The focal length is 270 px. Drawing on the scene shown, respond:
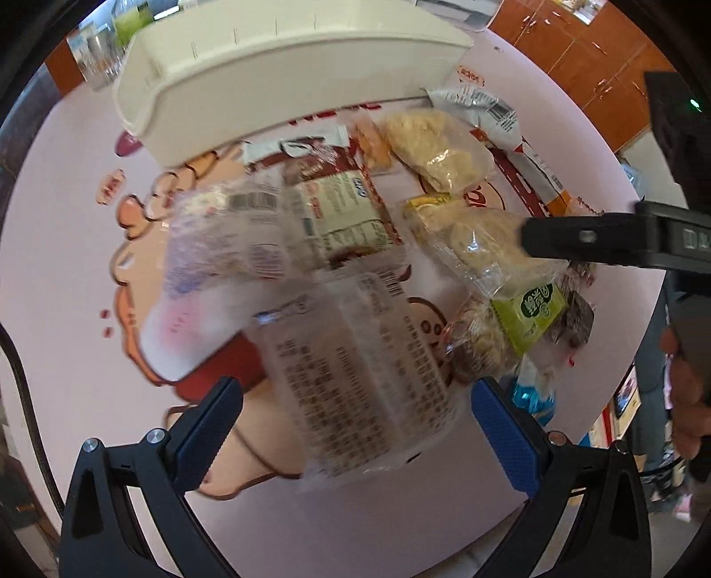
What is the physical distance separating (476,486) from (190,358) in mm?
218

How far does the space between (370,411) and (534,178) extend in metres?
0.274

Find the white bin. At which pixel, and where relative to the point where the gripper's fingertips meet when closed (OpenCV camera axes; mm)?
[284,84], offset (-50, -194, 19)

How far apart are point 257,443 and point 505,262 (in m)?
0.182

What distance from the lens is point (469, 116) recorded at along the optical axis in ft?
0.624

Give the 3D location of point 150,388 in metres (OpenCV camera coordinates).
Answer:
(-0.133, 0.057, 0.136)

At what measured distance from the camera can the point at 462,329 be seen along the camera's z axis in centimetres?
14.1

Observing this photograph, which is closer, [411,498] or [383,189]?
[411,498]

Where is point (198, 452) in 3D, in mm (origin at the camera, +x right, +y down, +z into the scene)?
(-50, 48, 67)

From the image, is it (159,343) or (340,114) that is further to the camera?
(340,114)

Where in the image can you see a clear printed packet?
(360, 369)

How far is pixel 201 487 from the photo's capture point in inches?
5.00

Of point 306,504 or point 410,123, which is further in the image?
point 410,123

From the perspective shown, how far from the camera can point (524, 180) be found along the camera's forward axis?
22.8 centimetres

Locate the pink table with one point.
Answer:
[66, 275]

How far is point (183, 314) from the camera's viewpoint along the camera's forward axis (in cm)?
15.1

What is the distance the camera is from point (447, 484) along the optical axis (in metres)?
0.152

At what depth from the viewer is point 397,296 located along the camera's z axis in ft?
0.432

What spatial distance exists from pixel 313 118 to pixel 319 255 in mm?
142

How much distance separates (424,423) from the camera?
0.395ft
